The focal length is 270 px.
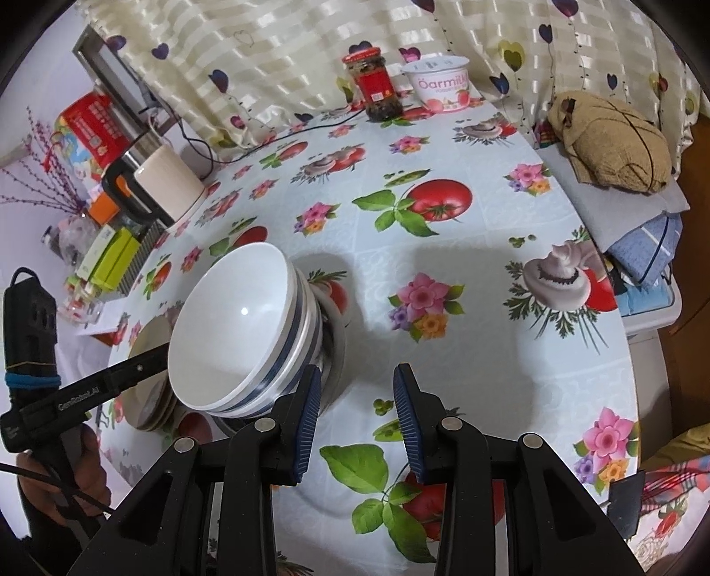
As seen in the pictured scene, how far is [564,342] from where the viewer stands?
5.63 inches

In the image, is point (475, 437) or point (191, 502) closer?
point (191, 502)

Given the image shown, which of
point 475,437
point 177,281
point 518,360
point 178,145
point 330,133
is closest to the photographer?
point 475,437

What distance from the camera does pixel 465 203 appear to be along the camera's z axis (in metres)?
0.23

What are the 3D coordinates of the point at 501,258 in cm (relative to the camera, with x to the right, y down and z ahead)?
(11.7, -3.4, 19.3)

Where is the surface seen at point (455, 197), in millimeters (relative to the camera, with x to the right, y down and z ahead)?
(100, -103, 244)

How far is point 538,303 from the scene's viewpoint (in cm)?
16.4

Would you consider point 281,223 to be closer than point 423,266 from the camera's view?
No

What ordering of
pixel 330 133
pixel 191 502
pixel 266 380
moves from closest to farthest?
pixel 191 502 < pixel 266 380 < pixel 330 133

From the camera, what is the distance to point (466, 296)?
0.19m

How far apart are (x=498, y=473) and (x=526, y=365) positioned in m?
0.12

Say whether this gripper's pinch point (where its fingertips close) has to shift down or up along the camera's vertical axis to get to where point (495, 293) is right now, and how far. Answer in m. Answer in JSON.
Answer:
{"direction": "up", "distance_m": 0.043}

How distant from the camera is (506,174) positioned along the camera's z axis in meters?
0.23

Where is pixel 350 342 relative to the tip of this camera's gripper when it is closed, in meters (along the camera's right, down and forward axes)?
(-0.004, -0.005, 0.080)

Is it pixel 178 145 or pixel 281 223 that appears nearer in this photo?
pixel 281 223

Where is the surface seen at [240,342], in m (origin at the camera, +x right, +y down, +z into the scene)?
(-0.081, 0.029, 0.182)

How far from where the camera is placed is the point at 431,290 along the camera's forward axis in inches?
8.04

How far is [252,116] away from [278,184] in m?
0.28

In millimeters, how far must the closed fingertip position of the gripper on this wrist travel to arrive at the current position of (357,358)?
71

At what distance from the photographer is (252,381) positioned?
4.62 inches

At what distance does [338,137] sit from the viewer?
0.42m

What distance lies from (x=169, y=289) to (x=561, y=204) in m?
0.54

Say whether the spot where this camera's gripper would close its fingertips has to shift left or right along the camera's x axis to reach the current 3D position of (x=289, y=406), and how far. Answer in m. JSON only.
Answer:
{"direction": "left", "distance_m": 0.023}

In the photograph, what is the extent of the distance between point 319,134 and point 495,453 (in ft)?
1.84

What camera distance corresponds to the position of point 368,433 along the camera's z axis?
168 mm

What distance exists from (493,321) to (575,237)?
0.11 metres

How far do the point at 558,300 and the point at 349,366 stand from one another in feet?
0.54
